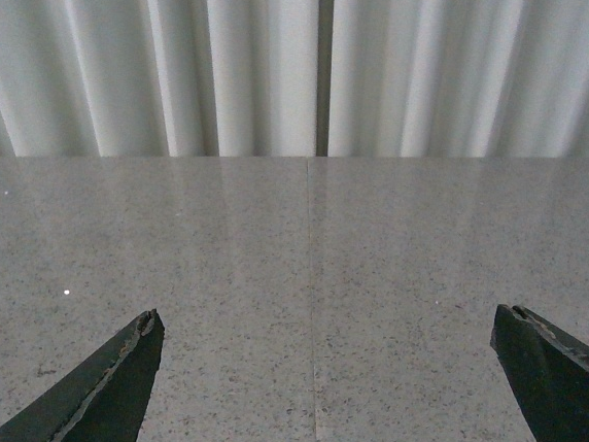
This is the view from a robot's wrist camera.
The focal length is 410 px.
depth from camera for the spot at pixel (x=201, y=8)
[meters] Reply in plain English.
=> Looking through the camera, the spot at pixel (x=201, y=8) is about 0.60 meters away.
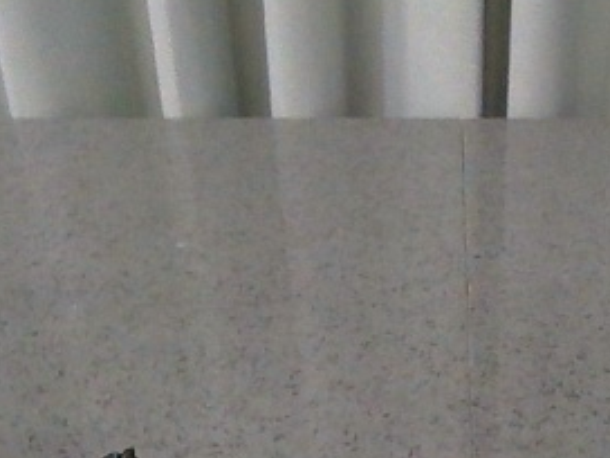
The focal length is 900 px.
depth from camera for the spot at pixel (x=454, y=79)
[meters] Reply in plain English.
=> Looking through the camera, the spot at pixel (x=454, y=79) is about 0.67 meters away.
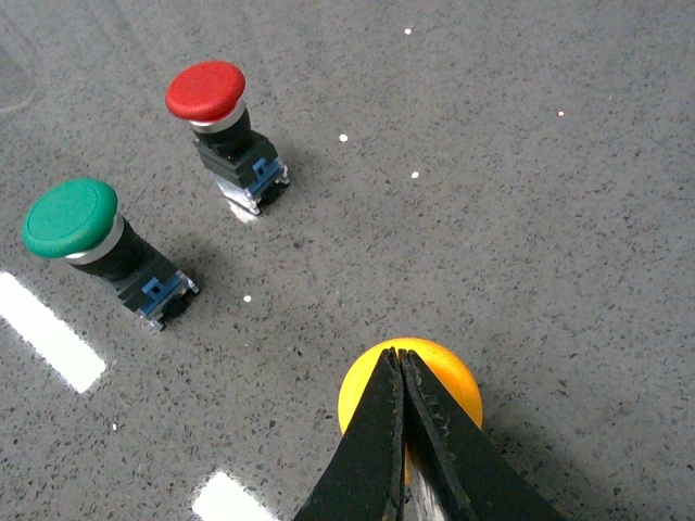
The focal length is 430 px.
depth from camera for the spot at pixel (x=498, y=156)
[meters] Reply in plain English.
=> Looking through the camera, the spot at pixel (x=498, y=156) is about 0.26 meters away.
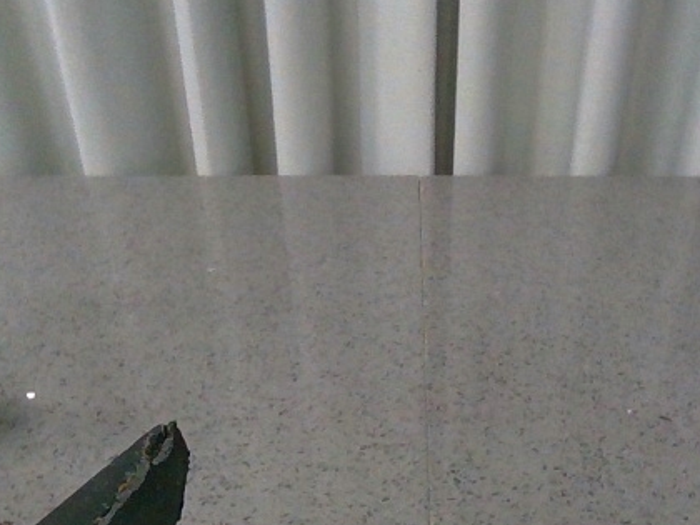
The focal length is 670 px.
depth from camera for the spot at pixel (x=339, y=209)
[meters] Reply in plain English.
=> Looking through the camera, the spot at pixel (x=339, y=209) is about 0.60 meters away.
